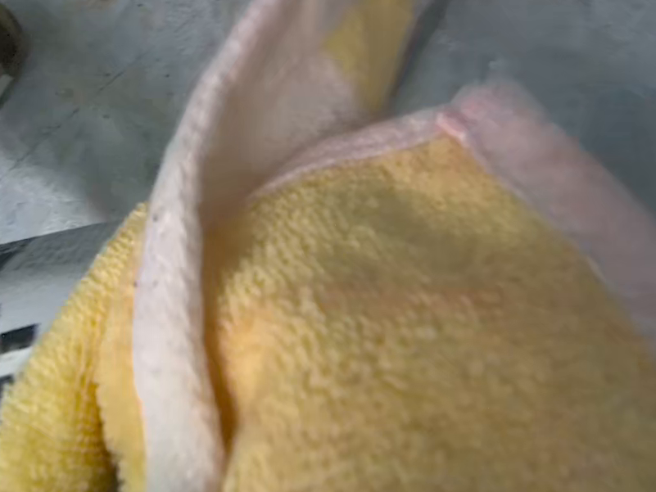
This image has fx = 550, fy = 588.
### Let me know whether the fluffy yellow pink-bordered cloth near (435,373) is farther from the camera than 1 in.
Yes.

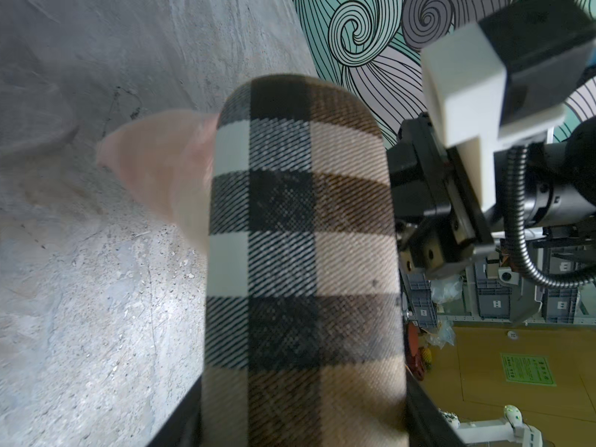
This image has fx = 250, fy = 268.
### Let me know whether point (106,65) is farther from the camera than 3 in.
Yes.

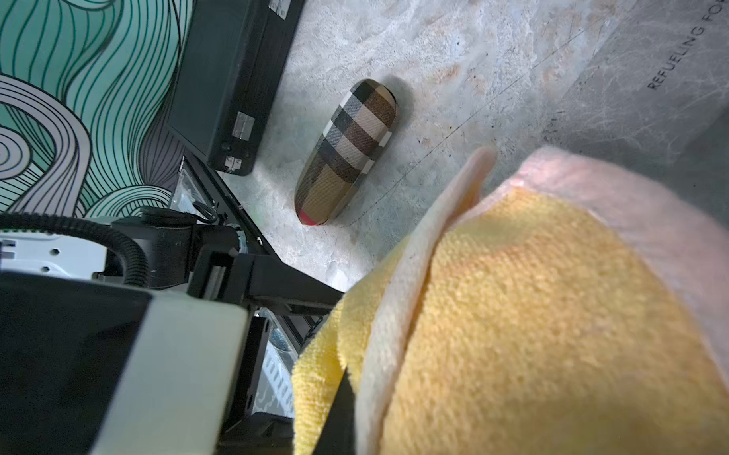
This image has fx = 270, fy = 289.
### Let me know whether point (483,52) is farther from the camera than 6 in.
Yes.

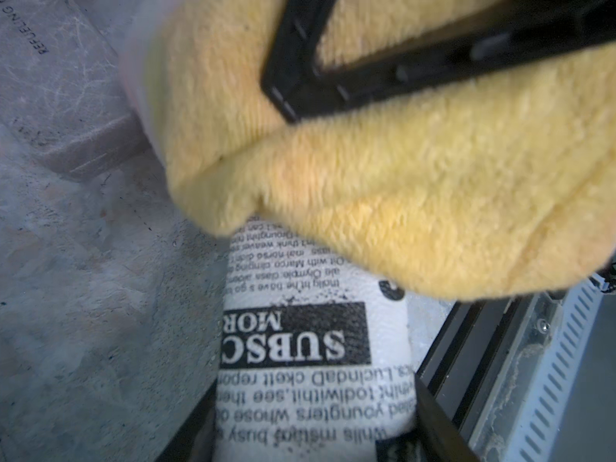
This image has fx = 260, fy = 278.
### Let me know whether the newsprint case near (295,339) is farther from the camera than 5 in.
No.

